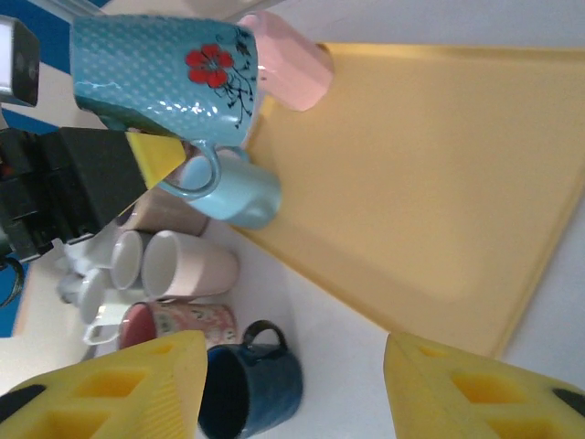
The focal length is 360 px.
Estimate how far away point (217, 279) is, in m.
0.45
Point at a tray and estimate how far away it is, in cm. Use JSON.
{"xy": [431, 176], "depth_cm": 33.6}
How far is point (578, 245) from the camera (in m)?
0.26
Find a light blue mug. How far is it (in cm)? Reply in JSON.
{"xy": [247, 197], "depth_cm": 42.0}
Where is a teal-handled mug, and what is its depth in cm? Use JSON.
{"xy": [177, 77], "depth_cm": 20.4}
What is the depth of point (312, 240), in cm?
41.2
